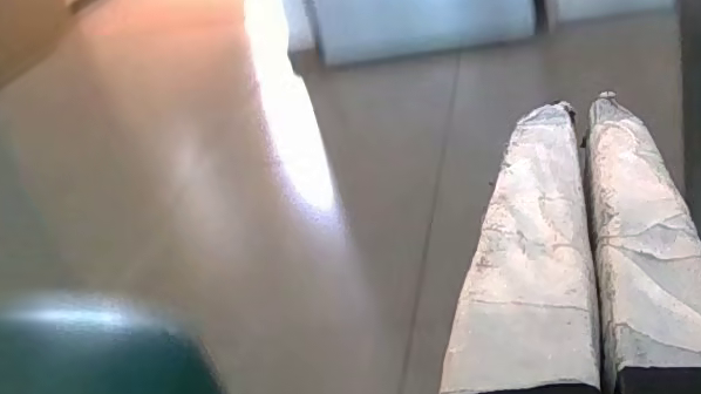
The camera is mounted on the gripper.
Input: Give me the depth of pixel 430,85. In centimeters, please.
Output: 202.4cm or so.
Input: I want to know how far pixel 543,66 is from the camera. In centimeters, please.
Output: About 192.8cm from the camera.
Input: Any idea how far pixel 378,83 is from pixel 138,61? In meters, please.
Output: Looks like 1.082m.
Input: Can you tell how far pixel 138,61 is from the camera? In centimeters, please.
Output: Around 284.5cm.
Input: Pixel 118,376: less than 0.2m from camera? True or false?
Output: false
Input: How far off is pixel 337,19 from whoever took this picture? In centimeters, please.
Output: It's about 211.1cm away.
